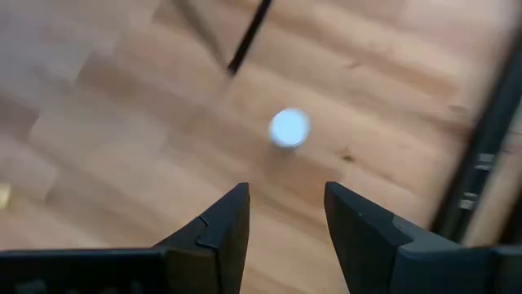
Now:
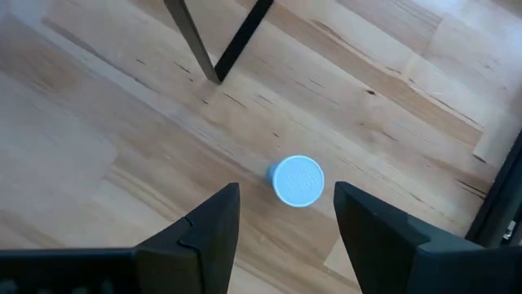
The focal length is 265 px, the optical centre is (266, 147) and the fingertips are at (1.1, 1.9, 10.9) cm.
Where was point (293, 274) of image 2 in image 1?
[307, 216]
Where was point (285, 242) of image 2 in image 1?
[299, 190]
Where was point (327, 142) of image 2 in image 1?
[323, 110]
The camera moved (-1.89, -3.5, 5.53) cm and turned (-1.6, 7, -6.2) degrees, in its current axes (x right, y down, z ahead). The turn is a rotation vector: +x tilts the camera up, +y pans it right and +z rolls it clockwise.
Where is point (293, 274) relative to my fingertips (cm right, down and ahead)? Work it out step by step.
In image 1: (307, 216)
Lens distortion: small
Without the rotation = (307, 216) rotated by (1.6, -7, 6.2) degrees = (267, 210)
Parallax in y = 210 - 274 = -64 px
Pixels from centre = 210 - 147 = 63 px
Depth = (focal length · move down - pixels from centre · move ahead) / parallax = (265 · (-3.5) - 63 · 5.53) / (-64) = (-927.5 - 348.39) / (-64) = -1275.89 / (-64) = 19.9 cm
Right of the camera = (x - centre x) · depth / focal length = (293 - 266) · 19.9 / 265 = 2.0 cm
Down from the camera = (y - centre y) · depth / focal length = (274 - 147) · 19.9 / 265 = 9.5 cm
From the fingertips = (right, down, depth) - fingertips = (2.0, 9.5, 19.9) - (1.1, 1.9, 10.9) = (0.9, 7.6, 9.0) cm
Would closing now pinch that exact spot? no
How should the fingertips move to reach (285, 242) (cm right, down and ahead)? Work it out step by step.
In image 1: (299, 190)
Lens distortion: small
Without the rotation = (299, 190) rotated by (1.6, -7, 6.2) degrees = (262, 184)
Parallax in y = 184 - 242 = -58 px
Pixels from centre = 184 - 147 = 37 px
Depth = (focal length · move down - pixels from centre · move ahead) / parallax = (265 · (-3.5) - 37 · 5.53) / (-58) = (-927.5 - 204.61) / (-58) = -1132.11 / (-58) = 19.5 cm
Right of the camera = (x - centre x) · depth / focal length = (285 - 266) · 19.5 / 265 = 1.4 cm
Down from the camera = (y - centre y) · depth / focal length = (242 - 147) · 19.5 / 265 = 7.0 cm
From the fingertips = (right, down, depth) - fingertips = (1.4, 7.0, 19.5) - (1.1, 1.9, 10.9) = (0.3, 5.1, 8.6) cm
Would closing now pinch that exact spot? no
